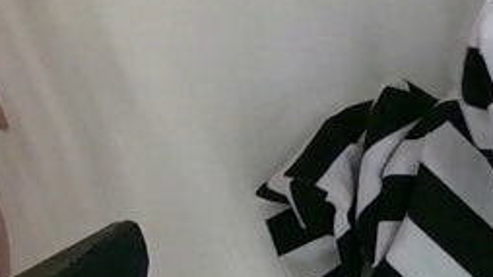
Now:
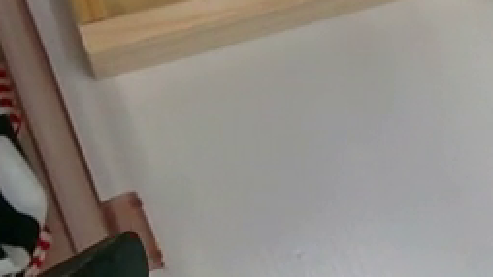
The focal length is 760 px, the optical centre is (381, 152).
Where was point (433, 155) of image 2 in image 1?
[413, 4]
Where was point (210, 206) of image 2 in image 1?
[141, 85]
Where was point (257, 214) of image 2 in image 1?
[197, 90]
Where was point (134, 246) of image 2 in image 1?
on the gripper
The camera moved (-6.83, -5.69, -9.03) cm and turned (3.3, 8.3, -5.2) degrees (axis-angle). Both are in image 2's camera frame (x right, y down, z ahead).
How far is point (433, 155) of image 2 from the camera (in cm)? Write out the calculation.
In image 1: (413, 4)
Lens distortion: small
With the camera's turn undone = (413, 4) rotated by (-3.3, -8.3, 5.2) degrees = (314, 47)
Shift in x = 314 − 433 = -119 px
Pixels from centre = 314 − 381 = -67 px
Depth = (focal length × move right − pixels from centre × move ahead) / shift = (760 × (-6.83) − (-67) × (-9.03)) / (-119) = (-5190.8 − 605.01) / (-119) = -5795.81 / (-119) = 48.7 cm
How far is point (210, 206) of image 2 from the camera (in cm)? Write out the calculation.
In image 1: (141, 85)
Lens distortion: small
With the camera's turn undone = (141, 85) rotated by (-3.3, -8.3, 5.2) degrees = (20, 99)
Shift in x = 20 − 210 = -190 px
Pixels from centre = 20 − 381 = -361 px
Depth = (focal length × move right − pixels from centre × move ahead) / shift = (760 × (-6.83) − (-361) × (-9.03)) / (-190) = (-5190.8 − 3259.83) / (-190) = -8450.63 / (-190) = 44.5 cm
